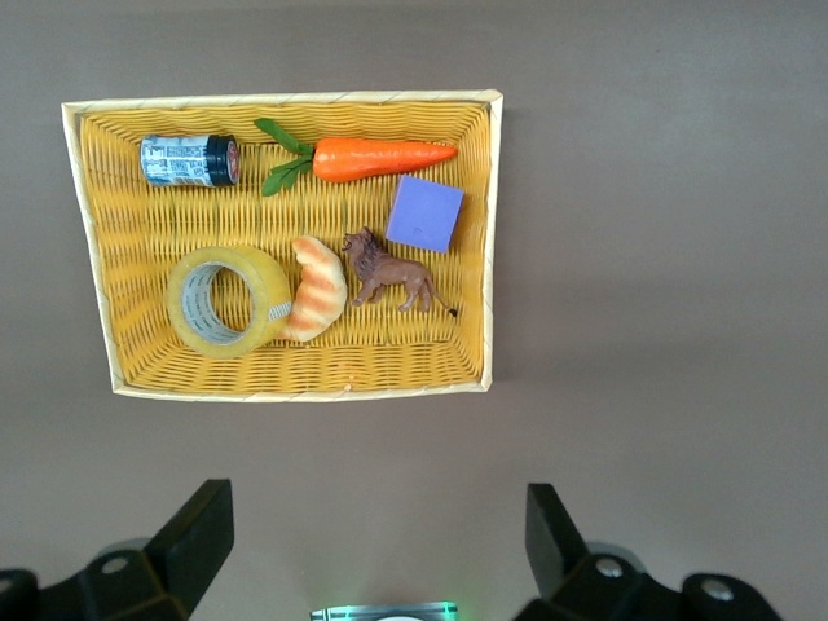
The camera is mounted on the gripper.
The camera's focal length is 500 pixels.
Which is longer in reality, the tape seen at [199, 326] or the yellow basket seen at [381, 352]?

The yellow basket

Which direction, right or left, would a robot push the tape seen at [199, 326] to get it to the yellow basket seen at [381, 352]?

Right

